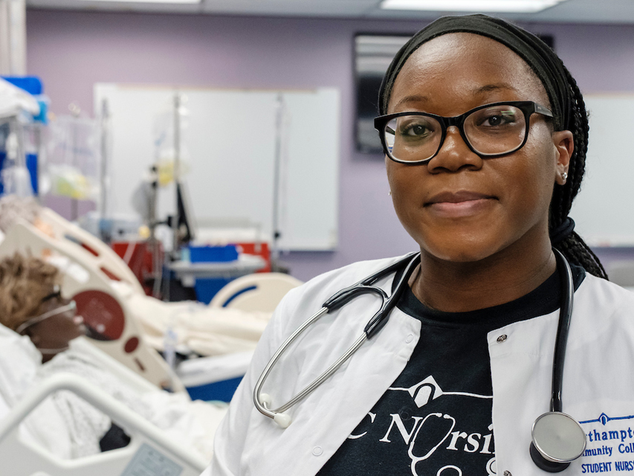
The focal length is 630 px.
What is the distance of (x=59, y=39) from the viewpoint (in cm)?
568

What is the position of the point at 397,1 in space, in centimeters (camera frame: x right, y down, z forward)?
(68, -200, 529)

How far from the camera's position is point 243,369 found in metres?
2.54

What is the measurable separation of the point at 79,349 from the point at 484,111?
6.77ft

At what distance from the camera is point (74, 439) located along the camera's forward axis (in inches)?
70.5

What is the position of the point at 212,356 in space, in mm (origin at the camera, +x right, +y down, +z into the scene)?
(-485, 553, 2913)

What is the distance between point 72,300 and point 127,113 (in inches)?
146

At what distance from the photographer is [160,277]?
14.2ft

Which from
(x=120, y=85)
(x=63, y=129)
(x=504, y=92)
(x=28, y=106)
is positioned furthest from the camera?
(x=120, y=85)

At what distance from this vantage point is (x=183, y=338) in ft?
9.84

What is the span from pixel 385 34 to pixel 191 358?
4037 mm

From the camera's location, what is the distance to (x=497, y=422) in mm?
724

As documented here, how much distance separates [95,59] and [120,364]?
4004 millimetres

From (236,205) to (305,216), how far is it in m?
0.67

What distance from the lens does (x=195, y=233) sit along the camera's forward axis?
5107mm

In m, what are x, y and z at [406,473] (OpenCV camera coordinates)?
(0.10, 0.27, 0.73)

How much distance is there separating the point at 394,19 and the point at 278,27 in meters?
1.11

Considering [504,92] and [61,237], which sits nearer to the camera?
[504,92]

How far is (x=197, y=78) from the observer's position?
5.86 m

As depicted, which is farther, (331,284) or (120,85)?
(120,85)

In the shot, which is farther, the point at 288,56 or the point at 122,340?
the point at 288,56

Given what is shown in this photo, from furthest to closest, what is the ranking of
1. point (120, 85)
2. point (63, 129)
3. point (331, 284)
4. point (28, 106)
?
point (120, 85), point (63, 129), point (28, 106), point (331, 284)

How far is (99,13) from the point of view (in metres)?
5.70
